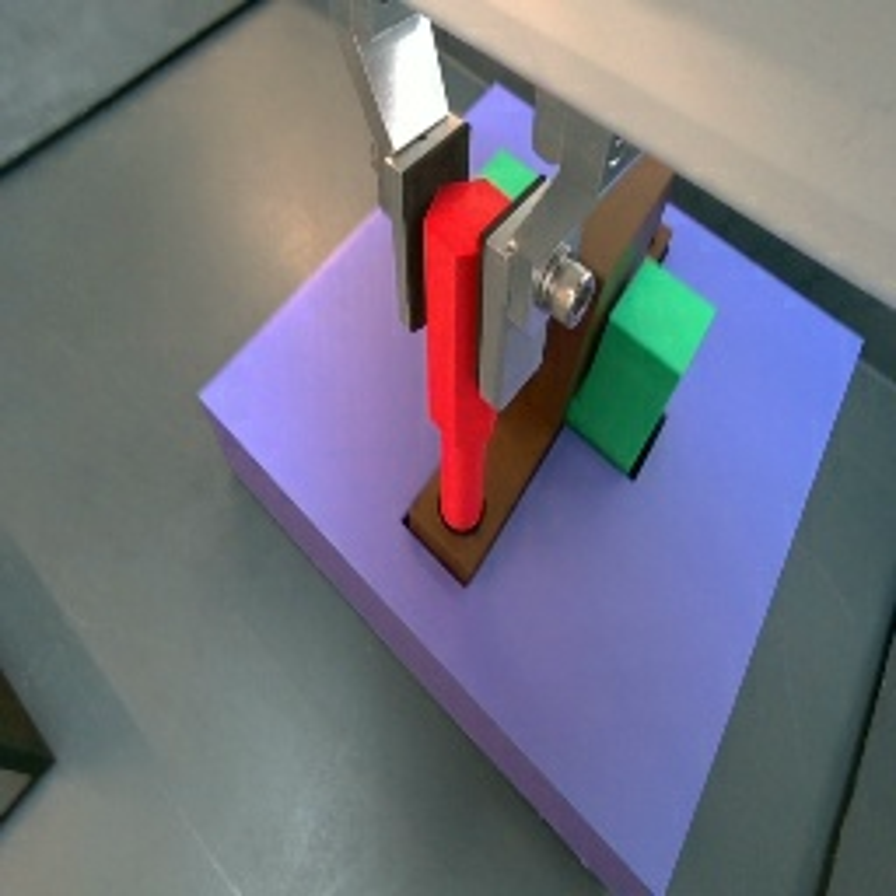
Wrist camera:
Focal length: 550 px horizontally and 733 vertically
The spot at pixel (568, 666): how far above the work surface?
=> It's 55 mm up.
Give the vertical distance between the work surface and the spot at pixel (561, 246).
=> Its height is 178 mm.
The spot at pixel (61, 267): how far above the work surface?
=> It's 0 mm up.
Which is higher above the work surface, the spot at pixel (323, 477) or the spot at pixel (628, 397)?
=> It's the spot at pixel (628, 397).
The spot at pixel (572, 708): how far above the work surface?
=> Its height is 55 mm.
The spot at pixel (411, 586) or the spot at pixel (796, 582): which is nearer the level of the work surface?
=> It's the spot at pixel (796, 582).
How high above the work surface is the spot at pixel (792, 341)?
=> Its height is 54 mm.
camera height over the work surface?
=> It's 260 mm up.
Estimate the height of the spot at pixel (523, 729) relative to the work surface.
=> It's 55 mm up.
